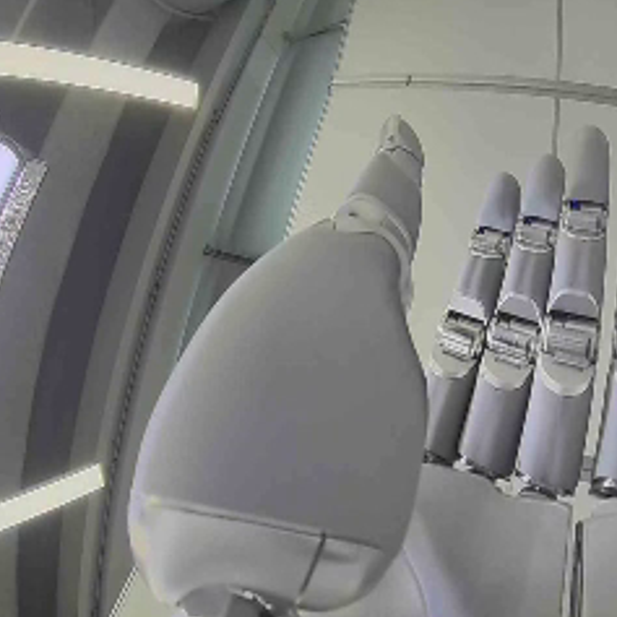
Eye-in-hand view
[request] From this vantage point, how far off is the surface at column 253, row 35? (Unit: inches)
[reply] approximately 73.0 in
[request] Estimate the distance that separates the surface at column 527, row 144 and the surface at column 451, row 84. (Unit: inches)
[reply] approximately 12.9 in
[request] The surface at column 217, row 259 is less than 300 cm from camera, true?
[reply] yep
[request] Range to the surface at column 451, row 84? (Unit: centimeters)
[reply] approximately 101.6 cm
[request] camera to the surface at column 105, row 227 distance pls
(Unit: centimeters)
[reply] approximately 181.9 cm
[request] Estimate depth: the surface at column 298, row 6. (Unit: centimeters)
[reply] approximately 199.7 cm
